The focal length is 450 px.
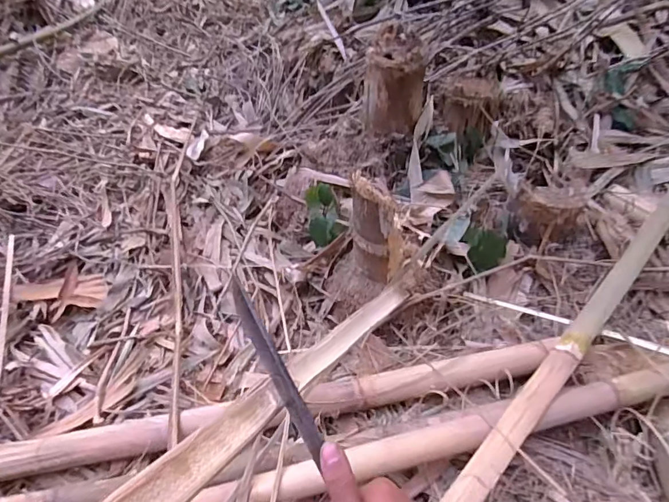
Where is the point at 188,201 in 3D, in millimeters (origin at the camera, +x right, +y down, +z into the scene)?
(-365, -124, 1129)

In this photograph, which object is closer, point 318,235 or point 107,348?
point 107,348

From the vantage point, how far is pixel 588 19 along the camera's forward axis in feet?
3.618

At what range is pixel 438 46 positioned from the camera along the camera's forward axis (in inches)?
44.11

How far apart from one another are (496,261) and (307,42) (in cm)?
101.2

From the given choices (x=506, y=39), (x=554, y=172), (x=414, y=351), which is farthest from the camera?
(x=506, y=39)

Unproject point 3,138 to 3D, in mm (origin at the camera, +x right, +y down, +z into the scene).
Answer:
(-958, -325, 1302)

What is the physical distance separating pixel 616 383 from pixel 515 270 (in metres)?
0.232

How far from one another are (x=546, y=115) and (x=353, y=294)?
0.565 meters

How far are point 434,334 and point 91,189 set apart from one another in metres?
0.929

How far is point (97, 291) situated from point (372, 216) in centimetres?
61.0

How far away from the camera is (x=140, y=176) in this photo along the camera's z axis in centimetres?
117.6

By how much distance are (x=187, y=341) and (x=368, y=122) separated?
22.49 inches

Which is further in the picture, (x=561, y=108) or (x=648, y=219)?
(x=561, y=108)

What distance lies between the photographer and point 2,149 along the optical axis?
1.242 metres

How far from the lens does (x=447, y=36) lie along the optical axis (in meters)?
1.116

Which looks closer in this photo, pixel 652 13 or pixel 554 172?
pixel 554 172

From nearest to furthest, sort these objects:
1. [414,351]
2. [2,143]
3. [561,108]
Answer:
[414,351], [561,108], [2,143]

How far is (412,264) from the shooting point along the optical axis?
768 mm

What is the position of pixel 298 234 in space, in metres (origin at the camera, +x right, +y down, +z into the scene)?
(-0.080, -0.037, 1.009)

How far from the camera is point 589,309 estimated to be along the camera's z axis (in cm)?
67.9

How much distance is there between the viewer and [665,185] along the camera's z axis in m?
0.875

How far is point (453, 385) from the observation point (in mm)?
676
